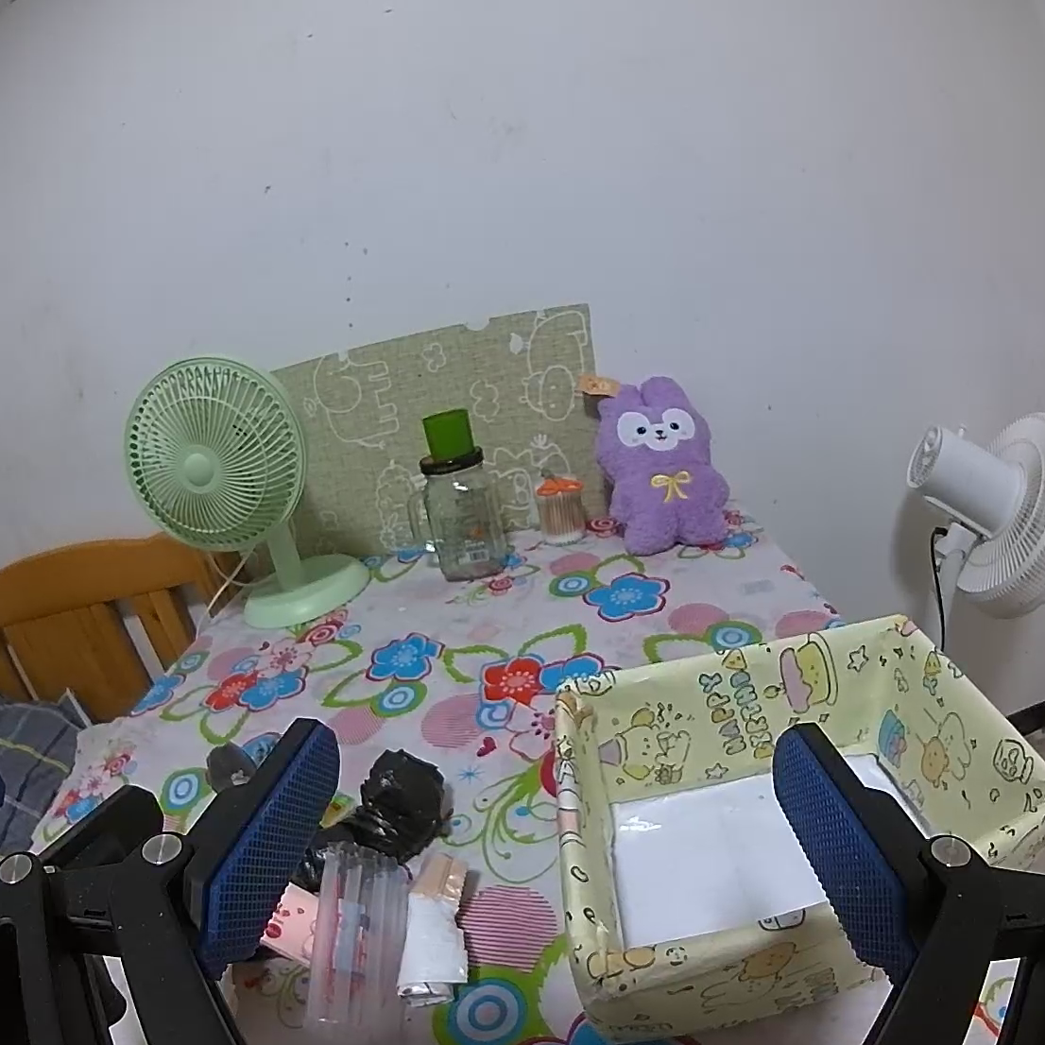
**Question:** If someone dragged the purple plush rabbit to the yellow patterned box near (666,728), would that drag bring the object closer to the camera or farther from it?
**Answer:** closer

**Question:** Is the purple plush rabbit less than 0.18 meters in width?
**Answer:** yes

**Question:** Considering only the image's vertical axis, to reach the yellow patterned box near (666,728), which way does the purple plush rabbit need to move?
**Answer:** down

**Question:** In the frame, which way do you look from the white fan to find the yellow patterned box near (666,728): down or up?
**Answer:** down

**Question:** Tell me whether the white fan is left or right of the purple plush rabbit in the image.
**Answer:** right

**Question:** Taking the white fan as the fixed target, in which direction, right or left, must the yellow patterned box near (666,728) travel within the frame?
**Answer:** right

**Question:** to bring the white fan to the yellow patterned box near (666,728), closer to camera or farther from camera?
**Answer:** closer

